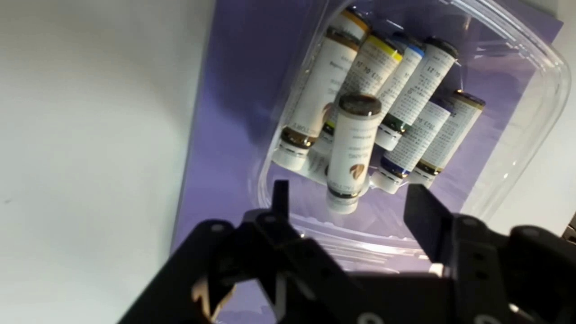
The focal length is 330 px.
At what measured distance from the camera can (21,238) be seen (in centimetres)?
21.7

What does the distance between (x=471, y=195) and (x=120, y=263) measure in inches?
12.28

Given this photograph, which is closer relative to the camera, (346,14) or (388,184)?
(346,14)

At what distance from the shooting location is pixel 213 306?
10.5 centimetres

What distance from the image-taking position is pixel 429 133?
9.32 inches

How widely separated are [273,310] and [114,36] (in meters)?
0.166

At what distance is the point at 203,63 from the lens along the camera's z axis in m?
0.200

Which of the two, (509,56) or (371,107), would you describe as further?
(509,56)

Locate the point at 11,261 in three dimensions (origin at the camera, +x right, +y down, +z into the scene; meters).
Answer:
(-0.186, 0.066, 0.222)

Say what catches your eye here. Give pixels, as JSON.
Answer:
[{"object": "clear container", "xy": [546, 85]}]

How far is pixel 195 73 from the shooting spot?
0.202 metres

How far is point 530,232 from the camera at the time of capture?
0.378ft

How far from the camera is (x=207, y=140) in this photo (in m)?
0.221

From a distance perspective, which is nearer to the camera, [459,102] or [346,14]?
[346,14]

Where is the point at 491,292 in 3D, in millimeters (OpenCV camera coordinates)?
(49, 31, 80)

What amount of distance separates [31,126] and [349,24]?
19.0cm

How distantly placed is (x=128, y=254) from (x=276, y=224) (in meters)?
0.174

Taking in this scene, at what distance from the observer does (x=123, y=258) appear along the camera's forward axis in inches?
9.59
